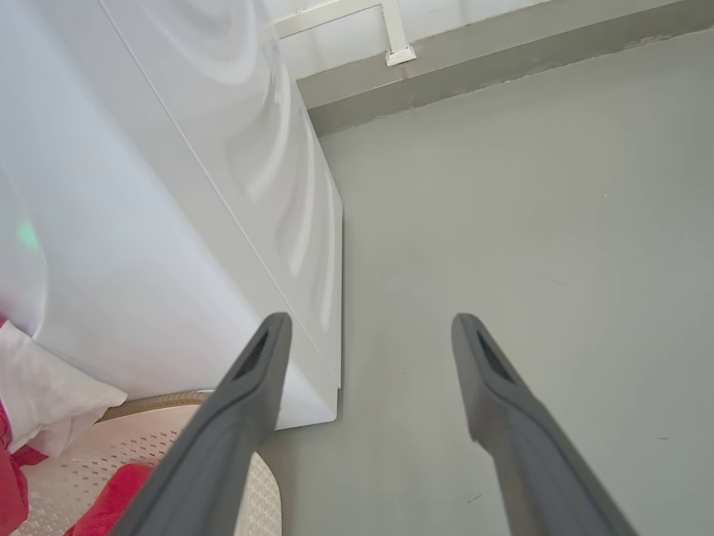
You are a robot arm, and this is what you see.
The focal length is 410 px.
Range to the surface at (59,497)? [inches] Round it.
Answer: 16 in
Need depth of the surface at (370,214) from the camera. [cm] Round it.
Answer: 78 cm
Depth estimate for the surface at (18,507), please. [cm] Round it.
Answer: 33 cm
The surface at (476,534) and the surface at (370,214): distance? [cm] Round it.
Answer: 55 cm
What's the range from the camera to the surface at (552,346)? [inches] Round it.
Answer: 19 in
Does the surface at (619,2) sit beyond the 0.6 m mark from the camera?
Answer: Yes
